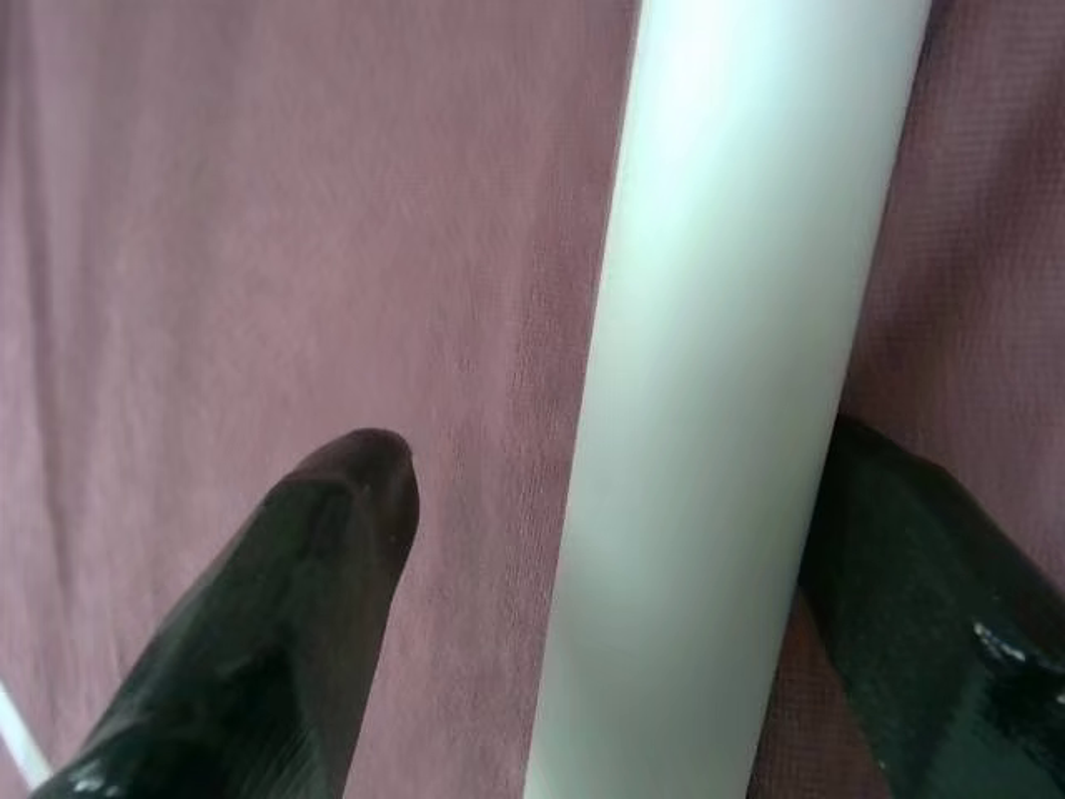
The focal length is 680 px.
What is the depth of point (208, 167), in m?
0.21
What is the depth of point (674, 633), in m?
0.08
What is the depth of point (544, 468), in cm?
11.9
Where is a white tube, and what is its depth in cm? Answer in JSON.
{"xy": [767, 104], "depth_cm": 7.1}
